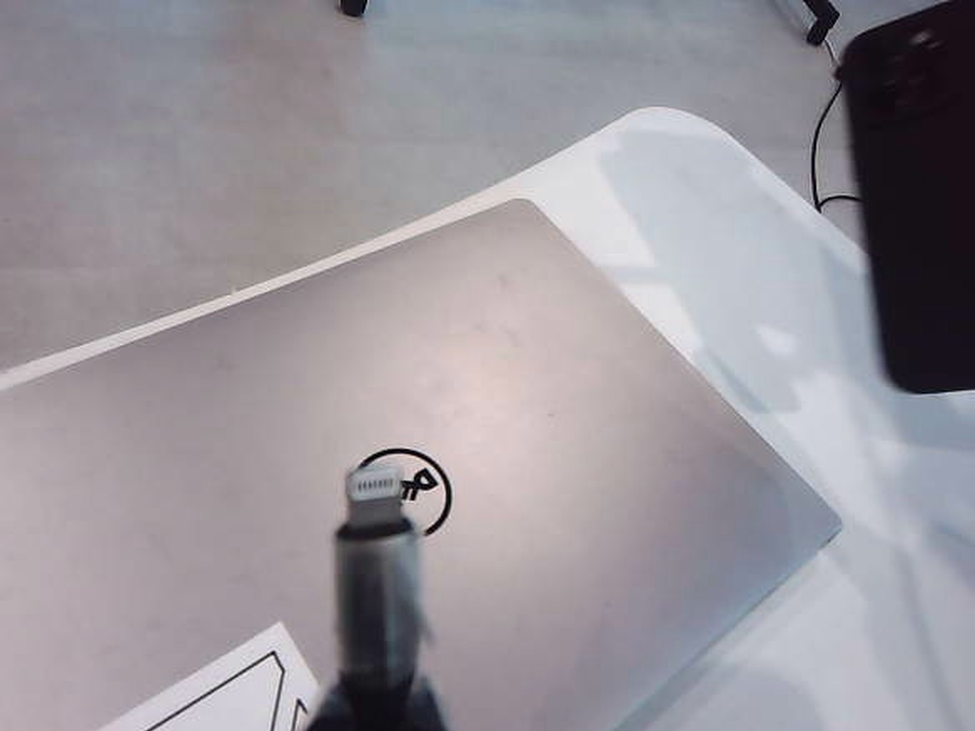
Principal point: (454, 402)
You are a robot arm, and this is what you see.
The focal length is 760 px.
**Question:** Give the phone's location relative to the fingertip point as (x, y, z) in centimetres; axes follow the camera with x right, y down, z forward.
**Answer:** (20.1, -17.8, 22.8)

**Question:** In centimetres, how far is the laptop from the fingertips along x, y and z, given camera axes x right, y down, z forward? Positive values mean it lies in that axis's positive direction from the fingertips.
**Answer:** (-10.6, 0.0, 17.7)

